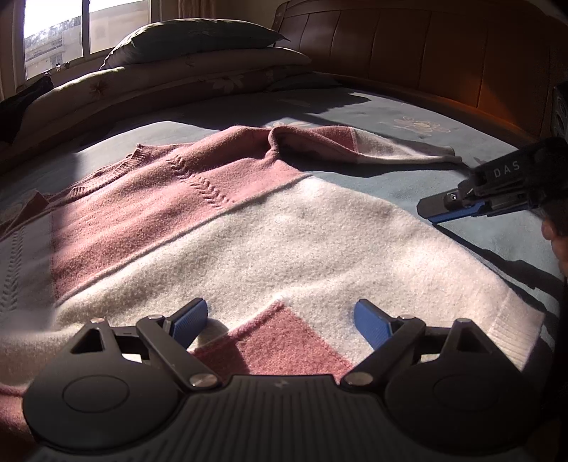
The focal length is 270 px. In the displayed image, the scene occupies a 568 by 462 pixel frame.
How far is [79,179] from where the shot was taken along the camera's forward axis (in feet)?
1.087

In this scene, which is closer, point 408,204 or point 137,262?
point 137,262

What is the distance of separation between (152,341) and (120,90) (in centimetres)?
90.1

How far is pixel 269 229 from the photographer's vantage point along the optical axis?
22.0 centimetres

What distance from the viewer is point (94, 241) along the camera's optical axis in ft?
0.632

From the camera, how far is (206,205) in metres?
0.247

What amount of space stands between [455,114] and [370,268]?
905mm

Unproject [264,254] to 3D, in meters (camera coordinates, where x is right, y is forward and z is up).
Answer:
(-0.012, 0.195, -0.010)

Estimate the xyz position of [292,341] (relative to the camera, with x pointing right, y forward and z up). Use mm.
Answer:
(6, 140, -56)

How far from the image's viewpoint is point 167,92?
0.742 metres

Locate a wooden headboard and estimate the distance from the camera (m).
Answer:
[443,53], 0.677 m

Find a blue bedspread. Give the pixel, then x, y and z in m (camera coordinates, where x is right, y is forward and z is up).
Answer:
(390, 117), at (0.301, 0.631, 0.337)

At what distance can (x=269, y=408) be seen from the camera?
0.163 ft

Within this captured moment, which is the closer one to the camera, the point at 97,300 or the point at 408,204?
the point at 97,300

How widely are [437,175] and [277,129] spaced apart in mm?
244

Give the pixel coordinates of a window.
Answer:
[85, 28]

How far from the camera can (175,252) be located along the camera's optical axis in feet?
0.623

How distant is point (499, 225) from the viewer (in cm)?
24.3

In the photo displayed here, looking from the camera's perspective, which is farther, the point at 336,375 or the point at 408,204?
the point at 408,204

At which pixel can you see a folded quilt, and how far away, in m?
(149,85), 0.694 m

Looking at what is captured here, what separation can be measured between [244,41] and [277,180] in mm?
918
